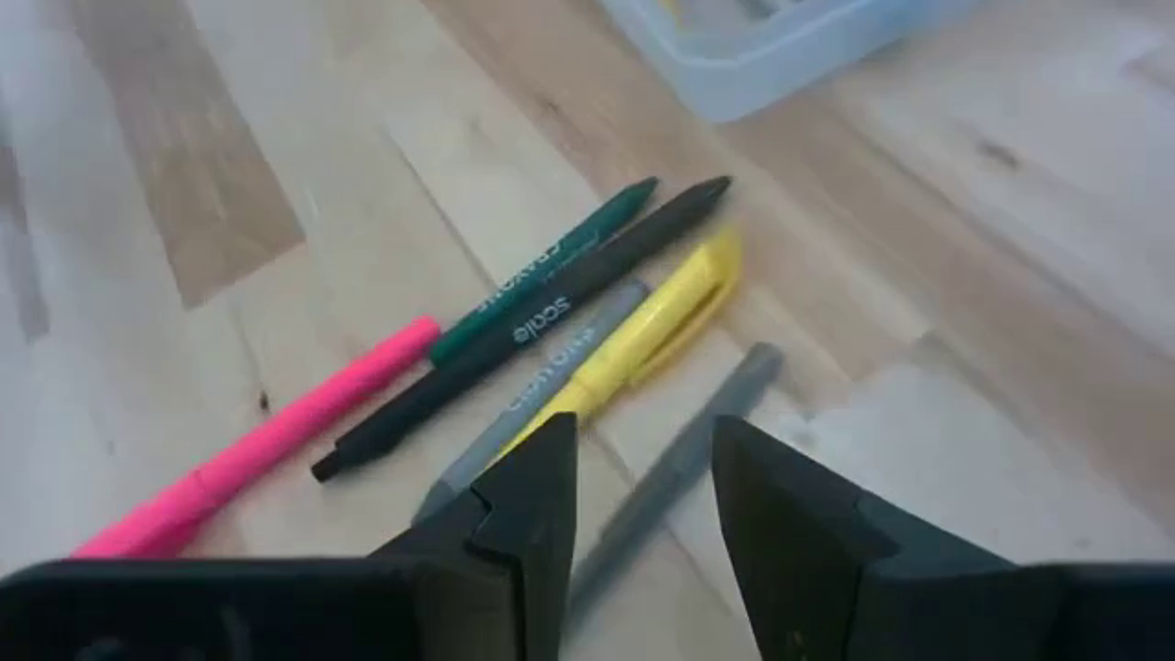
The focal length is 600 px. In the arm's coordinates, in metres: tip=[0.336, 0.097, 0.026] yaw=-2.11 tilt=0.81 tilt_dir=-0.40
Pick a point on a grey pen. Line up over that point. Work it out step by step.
Grey pen: pixel (553, 377)
Spot straight below the gripper: (659, 485)
Gap right in the image ≈ -0.028 m
Gap up in the image ≈ 0.031 m
Image right, in the arm's axes = (cos(yaw), sin(yaw)) = (cos(-2.11), sin(-2.11)) = (-0.513, -0.858)
Image up, in the arm's axes = (-sin(yaw), cos(yaw)) = (0.858, -0.513)
Move = gap right × image right + gap up × image up = -0.028 × (-0.513, -0.858) + 0.031 × (0.858, -0.513) = (0.041, 0.008) m
New position = tip + move = (0.336, 0.097) + (0.041, 0.008) = (0.377, 0.105) m
Length of the move = √(0.041² + 0.008²) = 0.042 m
Lined up already (within 0.02 m)? 0.042 ≥ 0.02, so no
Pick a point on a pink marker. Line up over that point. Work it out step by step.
Pink marker: pixel (153, 533)
Spot straight below the gripper: (659, 485)
Gap right in the image ≈ -0.134 m
Gap up in the image ≈ -0.010 m
Image right, in the arm's axes = (cos(yaw), sin(yaw)) = (cos(-2.11), sin(-2.11)) = (-0.513, -0.858)
Image up, in the arm's axes = (-sin(yaw), cos(yaw)) = (0.858, -0.513)
Move = gap right × image right + gap up × image up = -0.134 × (-0.513, -0.858) + (-0.010) × (0.858, -0.513) = (0.060, 0.120) m
New position = tip + move = (0.336, 0.097) + (0.060, 0.120) = (0.396, 0.217) m
Length of the move = √(0.060² + 0.120²) = 0.134 m
Lined up already (within 0.02 m)? 0.134 ≥ 0.02, so no
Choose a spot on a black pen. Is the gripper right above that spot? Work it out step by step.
Black pen: pixel (584, 278)
Spot straight below the gripper: (659, 485)
Gap right in the image ≈ -0.018 m
Gap up in the image ≈ 0.060 m
Image right, in the arm's axes = (cos(yaw), sin(yaw)) = (cos(-2.11), sin(-2.11)) = (-0.513, -0.858)
Image up, in the arm's axes = (-sin(yaw), cos(yaw)) = (0.858, -0.513)
Move = gap right × image right + gap up × image up = -0.018 × (-0.513, -0.858) + 0.060 × (0.858, -0.513) = (0.061, -0.015) m
New position = tip + move = (0.336, 0.097) + (0.061, -0.015) = (0.397, 0.082) m
Length of the move = √(0.061² + (-0.015)²) = 0.063 m
Lined up (within 0.02 m)? 0.063 ≥ 0.02, so no
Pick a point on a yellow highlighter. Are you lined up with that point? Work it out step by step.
Yellow highlighter: pixel (687, 300)
Spot straight below the gripper: (659, 485)
Gap right in the image ≈ 0.010 m
Gap up in the image ≈ 0.049 m
Image right, in the arm's axes = (cos(yaw), sin(yaw)) = (cos(-2.11), sin(-2.11)) = (-0.513, -0.858)
Image up, in the arm's axes = (-sin(yaw), cos(yaw)) = (0.858, -0.513)
Move = gap right × image right + gap up × image up = 0.010 × (-0.513, -0.858) + 0.049 × (0.858, -0.513) = (0.037, -0.034) m
New position = tip + move = (0.336, 0.097) + (0.037, -0.034) = (0.373, 0.063) m
Length of the move = √(0.037² + (-0.034)²) = 0.050 m
Lined up (within 0.02 m)? 0.050 ≥ 0.02, so no
